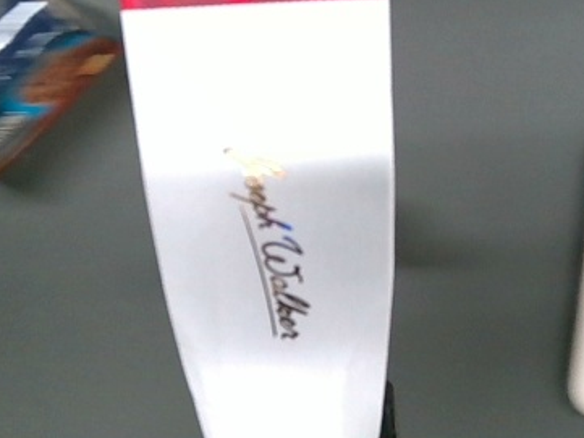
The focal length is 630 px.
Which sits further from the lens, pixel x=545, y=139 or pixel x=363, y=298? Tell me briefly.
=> The farther one is pixel x=545, y=139.
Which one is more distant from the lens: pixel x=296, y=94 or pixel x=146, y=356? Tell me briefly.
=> Pixel x=146, y=356 is further.
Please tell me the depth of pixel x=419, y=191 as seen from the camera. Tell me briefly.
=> I'd estimate 47.8 cm.
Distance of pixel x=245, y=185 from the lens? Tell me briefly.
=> Estimated at 10.2 cm.
